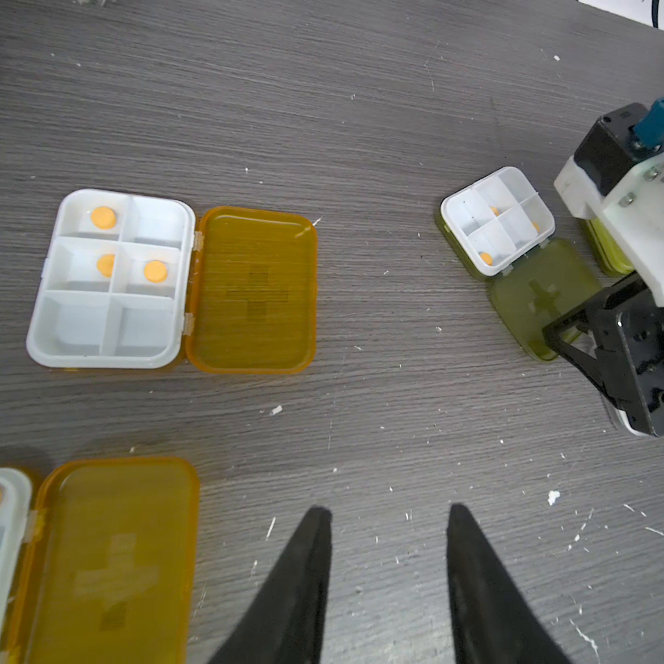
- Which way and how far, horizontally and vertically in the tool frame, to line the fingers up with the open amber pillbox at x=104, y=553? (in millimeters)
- left 125 mm / down 77 mm
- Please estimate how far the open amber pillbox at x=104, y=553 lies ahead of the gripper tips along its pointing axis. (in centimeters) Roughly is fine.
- 4 cm
